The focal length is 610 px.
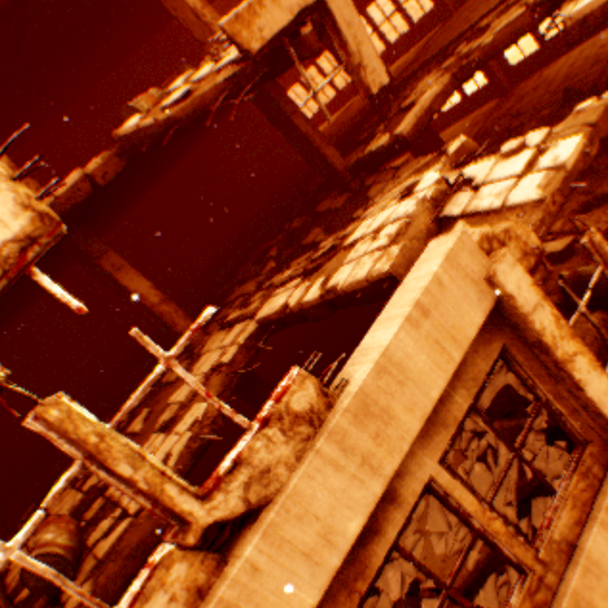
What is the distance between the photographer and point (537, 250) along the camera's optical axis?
19.6 feet

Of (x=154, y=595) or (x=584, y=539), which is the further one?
(x=584, y=539)

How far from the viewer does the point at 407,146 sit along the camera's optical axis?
12.2 metres

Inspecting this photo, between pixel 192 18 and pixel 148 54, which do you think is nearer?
pixel 192 18

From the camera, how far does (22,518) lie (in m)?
12.3

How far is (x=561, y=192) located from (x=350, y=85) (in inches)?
817

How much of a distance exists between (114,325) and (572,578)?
1564cm

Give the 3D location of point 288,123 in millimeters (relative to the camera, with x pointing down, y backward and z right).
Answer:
(-3645, -13517, -208)

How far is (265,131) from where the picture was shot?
22213 millimetres

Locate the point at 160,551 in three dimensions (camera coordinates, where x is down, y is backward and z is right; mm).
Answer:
(1600, -3913, -903)

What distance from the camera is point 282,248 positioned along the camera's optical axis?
13.5m

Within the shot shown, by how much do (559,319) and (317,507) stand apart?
3035mm

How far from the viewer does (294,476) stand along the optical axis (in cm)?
423

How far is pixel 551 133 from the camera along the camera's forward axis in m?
7.21

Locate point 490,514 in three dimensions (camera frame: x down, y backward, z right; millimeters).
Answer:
(1880, -5090, 1657)

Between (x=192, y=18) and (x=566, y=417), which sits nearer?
(x=566, y=417)

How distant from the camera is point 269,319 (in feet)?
30.8

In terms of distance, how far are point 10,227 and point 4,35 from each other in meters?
9.83

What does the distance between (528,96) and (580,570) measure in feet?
54.6

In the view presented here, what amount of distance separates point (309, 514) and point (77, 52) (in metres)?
14.7

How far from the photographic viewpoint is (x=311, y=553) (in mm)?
4142

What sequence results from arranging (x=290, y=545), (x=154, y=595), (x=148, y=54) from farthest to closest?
(x=148, y=54) > (x=290, y=545) > (x=154, y=595)

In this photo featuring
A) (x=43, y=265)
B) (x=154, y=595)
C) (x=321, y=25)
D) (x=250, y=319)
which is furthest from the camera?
(x=43, y=265)
